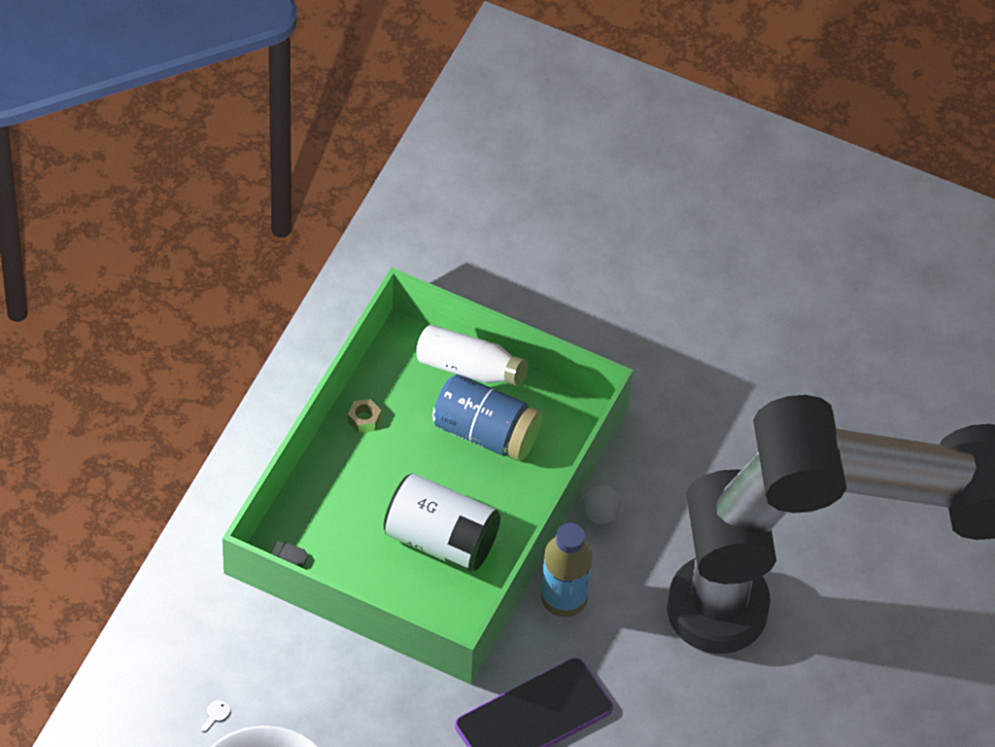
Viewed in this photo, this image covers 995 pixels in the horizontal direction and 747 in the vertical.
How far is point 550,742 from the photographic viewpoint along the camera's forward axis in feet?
14.017

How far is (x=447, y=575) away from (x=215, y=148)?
1.347 m

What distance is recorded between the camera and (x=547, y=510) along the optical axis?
4353mm

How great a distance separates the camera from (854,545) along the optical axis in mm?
4431

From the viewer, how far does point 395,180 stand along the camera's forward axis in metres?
4.682

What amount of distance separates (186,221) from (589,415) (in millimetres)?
1159

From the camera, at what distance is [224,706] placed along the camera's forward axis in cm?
428.7

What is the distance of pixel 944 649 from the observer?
4363mm

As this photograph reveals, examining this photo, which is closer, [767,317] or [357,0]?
[767,317]

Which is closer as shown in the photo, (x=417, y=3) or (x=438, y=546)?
(x=438, y=546)

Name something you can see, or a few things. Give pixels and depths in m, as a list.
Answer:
- nut [361,423]: 4.471 m
- plug [291,553]: 4.379 m

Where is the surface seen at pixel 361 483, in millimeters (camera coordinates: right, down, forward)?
(-150, 122, 4447)

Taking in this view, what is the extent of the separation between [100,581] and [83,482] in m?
0.152

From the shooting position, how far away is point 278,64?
5180mm

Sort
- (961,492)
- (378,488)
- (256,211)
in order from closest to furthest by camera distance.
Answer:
(961,492)
(378,488)
(256,211)

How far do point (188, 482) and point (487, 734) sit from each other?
1103mm

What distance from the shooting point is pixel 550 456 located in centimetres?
447.6

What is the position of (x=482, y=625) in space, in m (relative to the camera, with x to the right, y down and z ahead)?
(-0.016, 0.267, 4.270)
